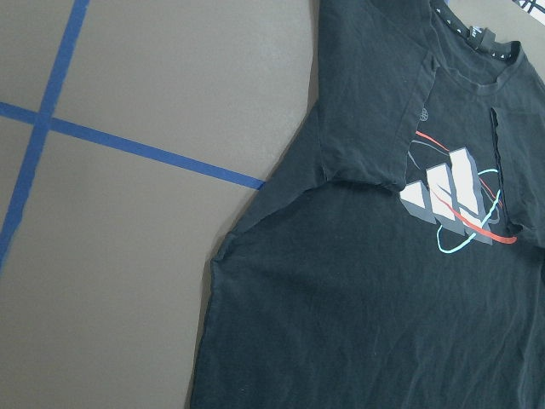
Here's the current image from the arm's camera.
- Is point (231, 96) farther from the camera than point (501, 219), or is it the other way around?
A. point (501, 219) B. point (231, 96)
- A
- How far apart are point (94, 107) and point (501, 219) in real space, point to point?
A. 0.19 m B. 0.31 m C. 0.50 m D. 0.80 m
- C
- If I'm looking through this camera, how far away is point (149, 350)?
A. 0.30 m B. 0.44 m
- A
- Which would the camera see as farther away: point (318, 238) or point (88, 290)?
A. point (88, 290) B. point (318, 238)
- B
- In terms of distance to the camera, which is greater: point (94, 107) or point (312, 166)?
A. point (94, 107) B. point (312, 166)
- B
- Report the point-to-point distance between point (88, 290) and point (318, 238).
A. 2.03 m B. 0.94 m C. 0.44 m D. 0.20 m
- D
